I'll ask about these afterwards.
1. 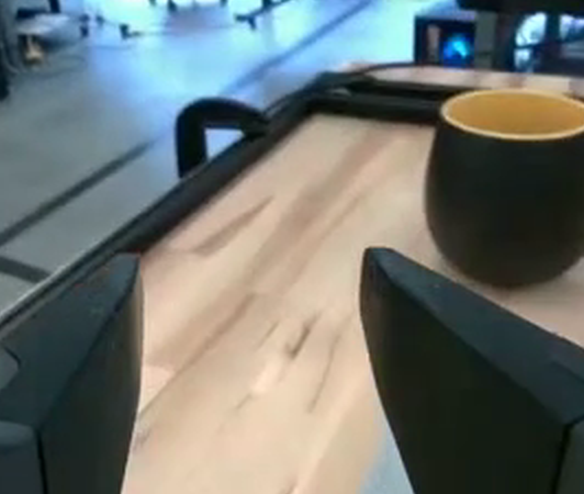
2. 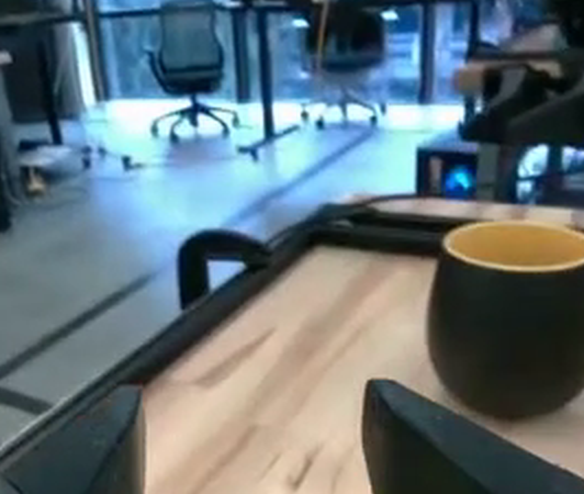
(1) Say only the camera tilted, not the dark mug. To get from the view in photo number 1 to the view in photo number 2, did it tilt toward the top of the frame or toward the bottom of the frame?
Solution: Toward the top of the frame.
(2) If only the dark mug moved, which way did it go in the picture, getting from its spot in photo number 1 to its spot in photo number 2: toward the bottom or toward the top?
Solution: Toward the bottom.
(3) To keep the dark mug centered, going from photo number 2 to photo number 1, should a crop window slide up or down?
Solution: Up.
